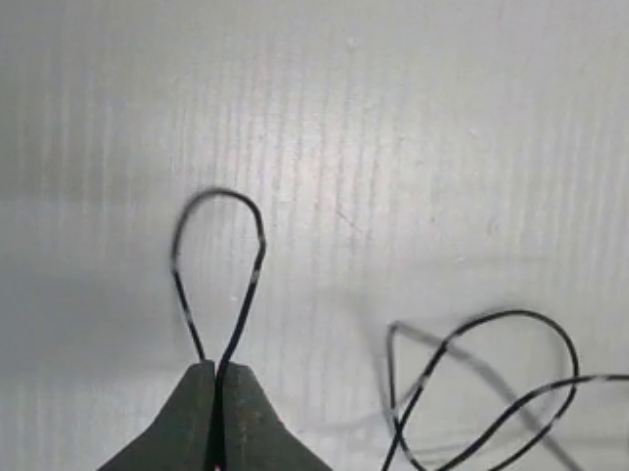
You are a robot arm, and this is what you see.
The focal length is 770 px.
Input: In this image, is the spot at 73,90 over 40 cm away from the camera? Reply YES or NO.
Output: NO
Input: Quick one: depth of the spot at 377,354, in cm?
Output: I'd estimate 19.8 cm.
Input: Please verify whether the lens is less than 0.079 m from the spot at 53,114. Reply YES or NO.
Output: NO
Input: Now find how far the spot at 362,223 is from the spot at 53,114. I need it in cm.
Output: Approximately 7.8 cm.
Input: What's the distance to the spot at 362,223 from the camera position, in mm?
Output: Depth: 192 mm.
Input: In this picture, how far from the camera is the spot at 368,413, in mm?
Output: It's roughly 199 mm from the lens.
